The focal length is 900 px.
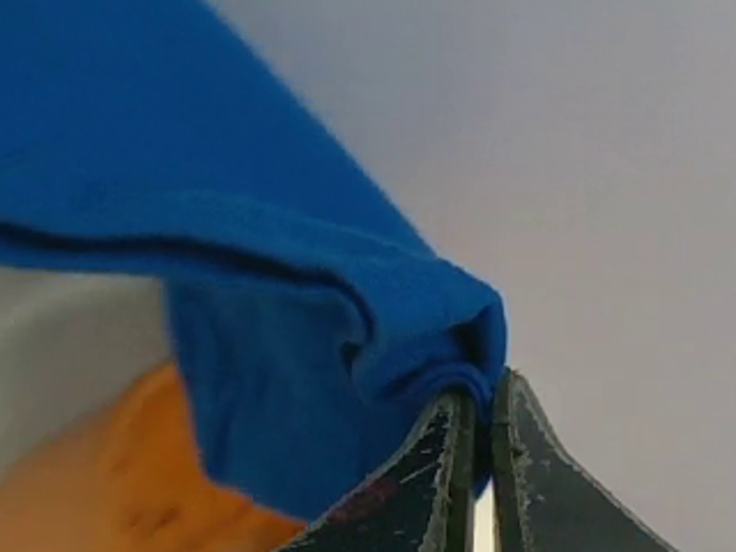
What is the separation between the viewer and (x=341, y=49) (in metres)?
0.574

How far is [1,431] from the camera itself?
58.1 centimetres

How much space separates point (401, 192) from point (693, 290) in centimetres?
20.0

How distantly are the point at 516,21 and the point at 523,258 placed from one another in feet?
0.498

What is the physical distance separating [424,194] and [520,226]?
68mm

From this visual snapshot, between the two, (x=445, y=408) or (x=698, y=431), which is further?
(x=698, y=431)

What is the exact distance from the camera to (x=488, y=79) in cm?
53.5

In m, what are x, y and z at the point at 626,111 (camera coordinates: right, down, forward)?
(0.149, -0.095, 0.503)

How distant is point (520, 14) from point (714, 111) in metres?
0.123

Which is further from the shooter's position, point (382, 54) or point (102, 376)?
point (102, 376)

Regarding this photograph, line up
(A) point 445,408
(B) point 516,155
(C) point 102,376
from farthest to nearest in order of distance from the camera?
(C) point 102,376, (B) point 516,155, (A) point 445,408

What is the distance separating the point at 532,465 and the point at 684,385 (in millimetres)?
503

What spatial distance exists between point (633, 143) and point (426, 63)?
135 mm

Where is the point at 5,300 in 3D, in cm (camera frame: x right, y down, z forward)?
(-22.5, 1.5, 60.8)

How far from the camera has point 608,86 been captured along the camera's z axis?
502 millimetres

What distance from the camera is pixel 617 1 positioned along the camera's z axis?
0.479 meters

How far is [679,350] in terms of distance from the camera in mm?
556

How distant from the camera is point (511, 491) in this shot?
96 millimetres

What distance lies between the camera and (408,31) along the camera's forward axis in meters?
0.546

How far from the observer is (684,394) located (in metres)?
0.569

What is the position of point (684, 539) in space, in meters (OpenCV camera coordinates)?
(0.227, 0.190, 0.621)

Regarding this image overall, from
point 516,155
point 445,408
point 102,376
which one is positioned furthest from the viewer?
point 102,376
